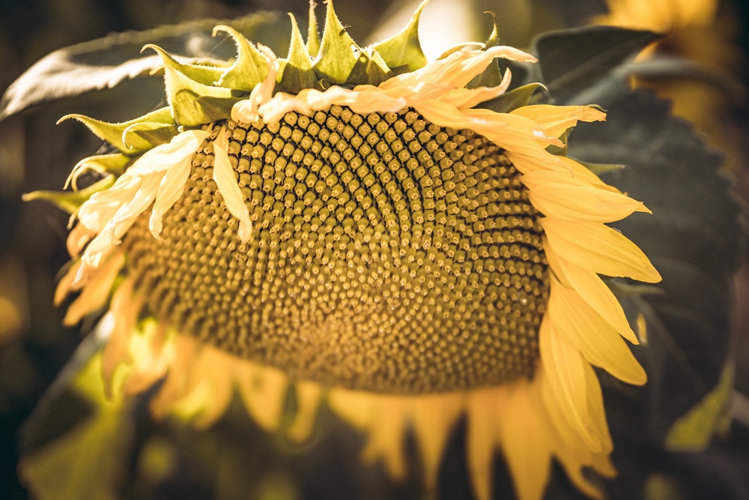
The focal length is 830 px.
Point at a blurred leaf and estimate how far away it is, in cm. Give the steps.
Pixel: (674, 251)
Endpoints: (653, 95), (686, 410)
Apparent size = √((686 - 653)² + (410 - 95)²) = 317 px
True size ≈ 15.1 cm
Distance from the camera = focal length × true size / apparent size = 830 × 15.1 / 317 = 39.5 cm
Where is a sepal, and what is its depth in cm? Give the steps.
Pixel: (120, 128)
Endpoints: (58, 122), (173, 124)
Apparent size = √((173 - 58)² + (124 - 122)²) = 115 px
True size ≈ 4.3 cm
Distance from the camera = focal length × true size / apparent size = 830 × 4.3 / 115 = 31.0 cm
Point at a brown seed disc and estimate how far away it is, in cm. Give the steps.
Pixel: (358, 255)
Endpoints: (127, 235), (547, 273)
Apparent size = √((547 - 127)² + (273 - 235)²) = 422 px
True size ≈ 16.5 cm
Distance from the camera = focal length × true size / apparent size = 830 × 16.5 / 422 = 32.5 cm
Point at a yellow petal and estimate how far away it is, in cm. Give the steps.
Pixel: (567, 381)
Endpoints: (544, 316), (594, 451)
Apparent size = √((594 - 544)² + (451 - 316)²) = 144 px
True size ≈ 5.8 cm
Distance from the camera = focal length × true size / apparent size = 830 × 5.8 / 144 = 33.4 cm
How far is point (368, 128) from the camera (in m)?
0.308
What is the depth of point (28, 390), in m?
0.514
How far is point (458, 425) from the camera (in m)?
0.435
